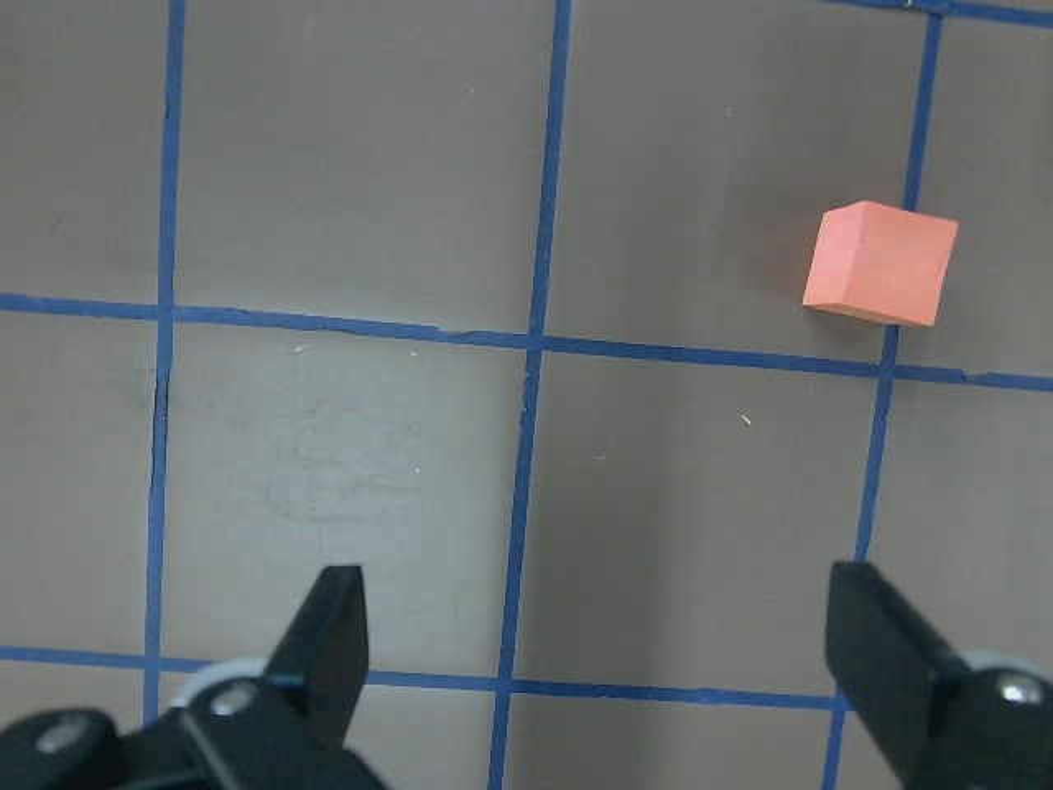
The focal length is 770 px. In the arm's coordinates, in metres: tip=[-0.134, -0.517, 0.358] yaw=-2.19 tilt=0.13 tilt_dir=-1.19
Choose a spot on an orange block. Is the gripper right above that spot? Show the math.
Orange block: at (879, 262)
Where the gripper would land: (533, 398)
Offset right in the picture ≈ 0.203 m
Offset up in the picture ≈ 0.083 m
Picture right, in the arm's axes = (cos(yaw), sin(yaw)) = (cos(-2.19), sin(-2.19)) = (-0.580, -0.814)
Picture up, in the arm's axes = (-sin(yaw), cos(yaw)) = (0.814, -0.580)
Move = offset right · picture right + offset up · picture up = 0.203 · (-0.580, -0.814) + 0.083 · (0.814, -0.580) = (-0.050, -0.213) m
Goal = tip + move = (-0.134, -0.517) + (-0.050, -0.213) = (-0.184, -0.730) m
Length of the move = √((-0.050)² + (-0.213)²) = 0.219 m
Lined up (within 0.02 m)? 0.219 ≥ 0.02, so no
